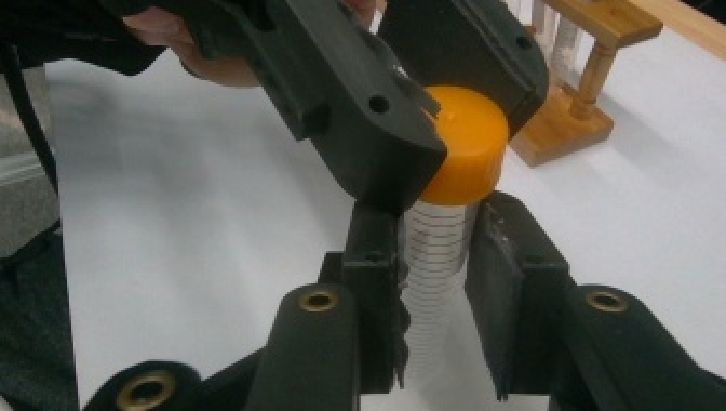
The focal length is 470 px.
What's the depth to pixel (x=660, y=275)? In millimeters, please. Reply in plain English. Pixel (x=660, y=275) is at a depth of 242 mm.
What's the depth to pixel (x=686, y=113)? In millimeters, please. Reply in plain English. Pixel (x=686, y=113) is at a depth of 330 mm.
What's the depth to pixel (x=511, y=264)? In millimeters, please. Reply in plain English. Pixel (x=511, y=264) is at a depth of 75 mm.
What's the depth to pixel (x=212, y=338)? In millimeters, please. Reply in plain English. Pixel (x=212, y=338) is at a depth of 225 mm.
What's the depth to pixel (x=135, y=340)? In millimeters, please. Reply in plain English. Pixel (x=135, y=340) is at a depth of 225 mm.
